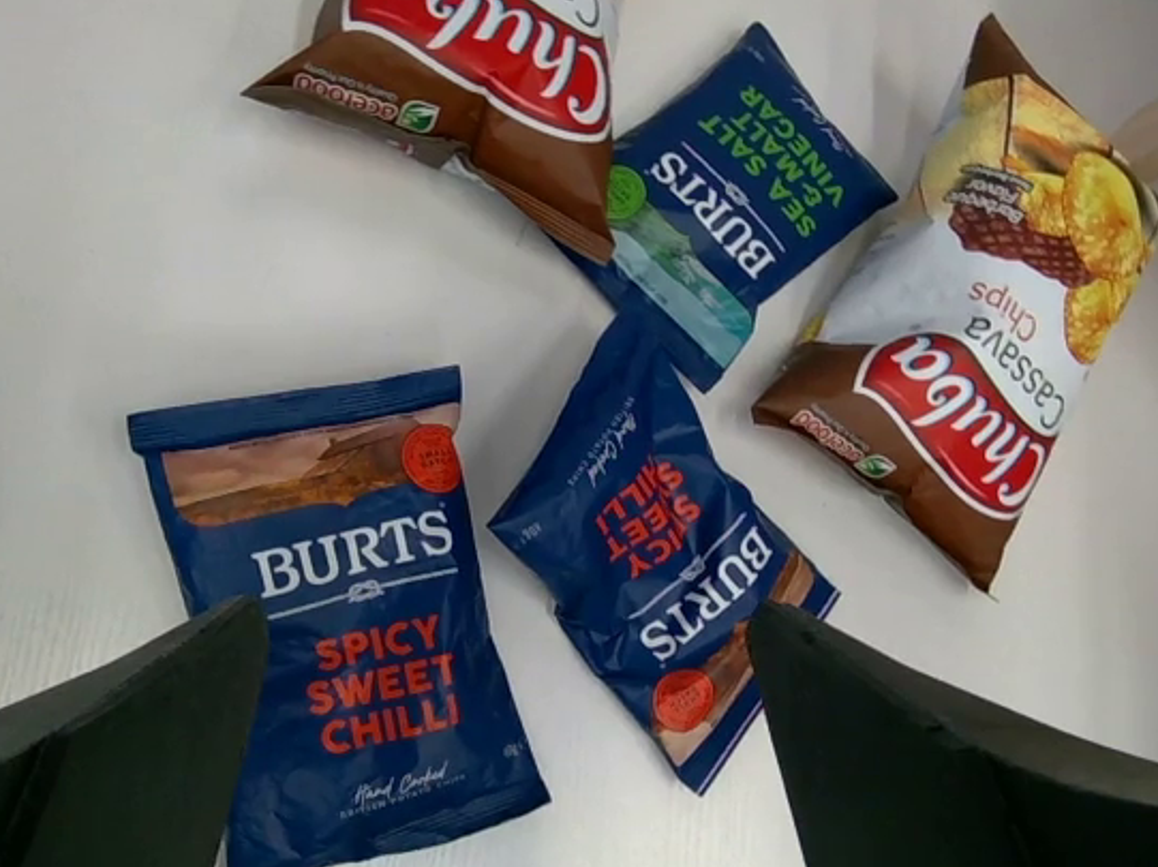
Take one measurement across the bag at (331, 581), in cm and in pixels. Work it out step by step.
True span ~ 18.9 cm
Edges: (292, 393), (388, 852)
Span in the image = sqrt((388 - 292)**2 + (852 - 393)**2) = 469 px
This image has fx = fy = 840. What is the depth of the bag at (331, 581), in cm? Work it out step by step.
Depth = focal length * true span / span in the image = 840 * 18.9 / 469 = 33.9 cm
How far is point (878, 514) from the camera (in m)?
0.466
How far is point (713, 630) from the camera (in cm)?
39.1
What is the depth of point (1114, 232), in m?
0.436
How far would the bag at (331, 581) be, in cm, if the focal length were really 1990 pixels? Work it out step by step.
Depth = focal length * true span / span in the image = 1990 * 18.9 / 469 = 80.2 cm
